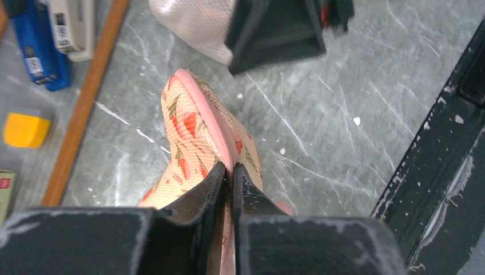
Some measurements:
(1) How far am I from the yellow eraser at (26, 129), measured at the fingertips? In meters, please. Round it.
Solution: Distance is 0.32 meters.
